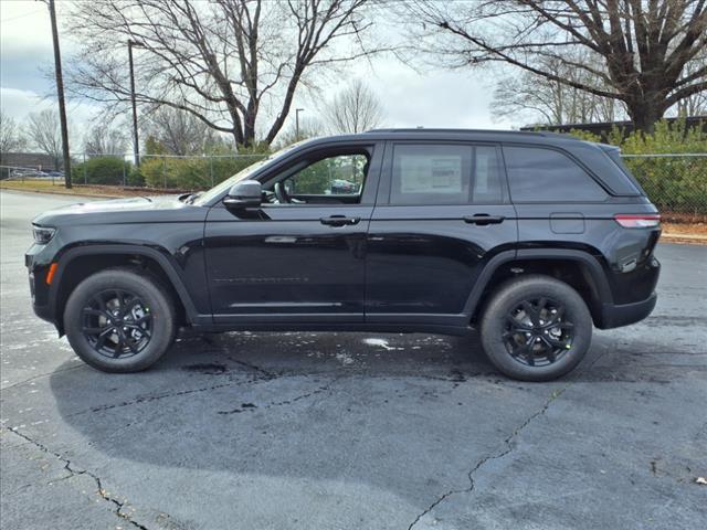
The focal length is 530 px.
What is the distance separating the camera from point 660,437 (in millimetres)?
3145

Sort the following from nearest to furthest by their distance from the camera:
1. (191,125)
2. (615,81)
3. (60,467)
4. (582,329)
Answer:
(60,467)
(582,329)
(615,81)
(191,125)

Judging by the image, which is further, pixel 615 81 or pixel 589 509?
pixel 615 81

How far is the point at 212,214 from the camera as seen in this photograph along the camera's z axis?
3.91 m

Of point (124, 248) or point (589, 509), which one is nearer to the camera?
point (589, 509)

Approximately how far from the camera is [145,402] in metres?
3.61

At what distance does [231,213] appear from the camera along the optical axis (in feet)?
12.8

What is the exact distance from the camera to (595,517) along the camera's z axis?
7.91ft

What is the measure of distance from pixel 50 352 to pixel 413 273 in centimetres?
322

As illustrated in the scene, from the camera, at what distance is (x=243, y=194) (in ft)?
12.2

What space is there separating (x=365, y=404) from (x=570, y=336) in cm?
161

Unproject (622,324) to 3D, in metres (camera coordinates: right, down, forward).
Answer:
(1.99, 0.44, 3.94)

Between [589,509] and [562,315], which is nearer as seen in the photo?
[589,509]

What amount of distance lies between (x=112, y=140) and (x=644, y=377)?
200 ft

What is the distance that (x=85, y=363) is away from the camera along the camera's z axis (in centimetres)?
433

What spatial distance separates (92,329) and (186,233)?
1046 millimetres

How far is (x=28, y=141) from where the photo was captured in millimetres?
71875

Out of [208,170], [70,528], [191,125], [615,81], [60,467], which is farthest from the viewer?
[191,125]

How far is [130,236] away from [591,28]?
17.4 metres

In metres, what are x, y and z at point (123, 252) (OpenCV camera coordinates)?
(-1.69, -0.09, 3.90)

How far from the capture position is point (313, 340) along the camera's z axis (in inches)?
194

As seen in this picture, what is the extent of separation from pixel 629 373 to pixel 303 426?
262 centimetres

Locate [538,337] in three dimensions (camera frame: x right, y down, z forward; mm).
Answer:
(1368, 535, 3936)
